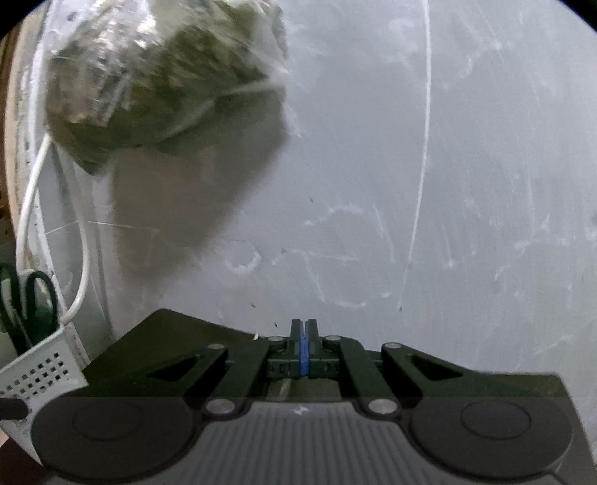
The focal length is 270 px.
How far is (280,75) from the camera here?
211mm

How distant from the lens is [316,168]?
0.280 metres

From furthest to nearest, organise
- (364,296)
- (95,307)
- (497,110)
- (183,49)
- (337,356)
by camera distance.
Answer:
(95,307) > (364,296) > (497,110) > (183,49) > (337,356)

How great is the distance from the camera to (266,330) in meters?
0.378

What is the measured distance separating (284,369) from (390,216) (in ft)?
0.739

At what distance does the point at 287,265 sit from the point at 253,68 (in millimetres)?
220

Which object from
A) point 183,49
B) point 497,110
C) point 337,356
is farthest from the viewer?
point 497,110

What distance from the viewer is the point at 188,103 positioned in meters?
0.203

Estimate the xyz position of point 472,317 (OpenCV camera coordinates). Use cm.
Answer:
(20.7, 7.2, 28.5)

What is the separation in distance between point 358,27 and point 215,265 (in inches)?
13.38

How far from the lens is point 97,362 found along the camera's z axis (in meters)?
0.284

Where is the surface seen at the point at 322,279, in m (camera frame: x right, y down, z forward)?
(0.025, 0.026, 0.324)

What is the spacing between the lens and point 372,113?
242 mm

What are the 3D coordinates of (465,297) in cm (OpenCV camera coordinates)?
(19.0, 4.6, 28.0)

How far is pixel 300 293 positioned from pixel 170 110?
25.0 centimetres

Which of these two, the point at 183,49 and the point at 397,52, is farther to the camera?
the point at 397,52

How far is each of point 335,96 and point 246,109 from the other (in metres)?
0.100

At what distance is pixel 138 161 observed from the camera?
1.115 ft

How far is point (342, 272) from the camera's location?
12.36 inches

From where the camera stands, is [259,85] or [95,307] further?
[95,307]

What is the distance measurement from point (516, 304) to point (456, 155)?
19.5cm

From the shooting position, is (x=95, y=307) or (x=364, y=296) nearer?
(x=364, y=296)

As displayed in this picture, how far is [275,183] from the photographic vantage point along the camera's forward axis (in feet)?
0.978
